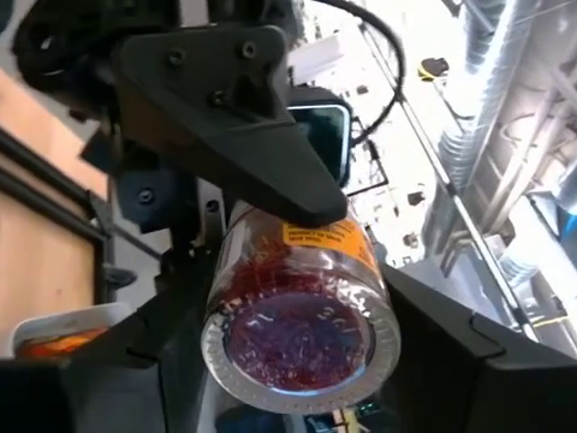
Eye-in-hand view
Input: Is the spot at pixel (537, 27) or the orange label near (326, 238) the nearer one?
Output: the orange label near (326, 238)
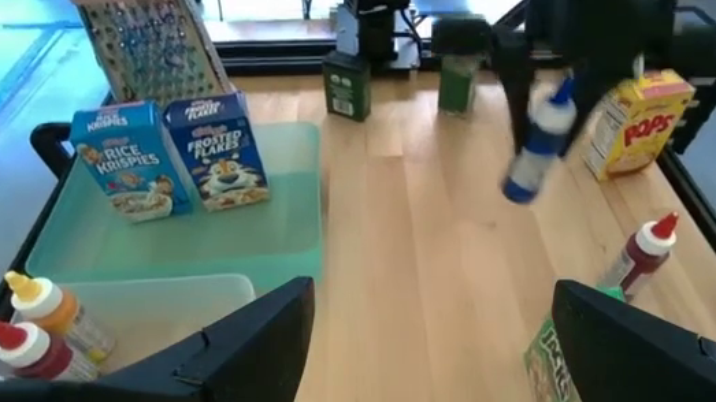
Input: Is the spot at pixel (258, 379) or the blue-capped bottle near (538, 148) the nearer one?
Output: the spot at pixel (258, 379)
